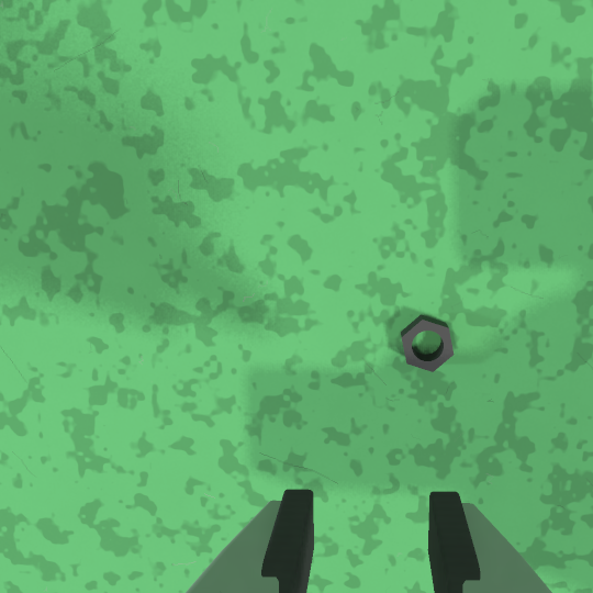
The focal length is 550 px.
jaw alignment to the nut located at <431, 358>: 1.6 centimeters to the right; 1.0 centimeters up.
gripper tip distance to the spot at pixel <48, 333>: 11.4 centimeters.
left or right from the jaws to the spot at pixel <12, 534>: Left.
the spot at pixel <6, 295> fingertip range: 12.5 centimeters.
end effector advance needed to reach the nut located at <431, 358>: 6.0 centimeters.
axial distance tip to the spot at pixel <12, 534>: 6.6 centimeters.
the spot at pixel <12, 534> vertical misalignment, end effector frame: 4.8 centimeters down.
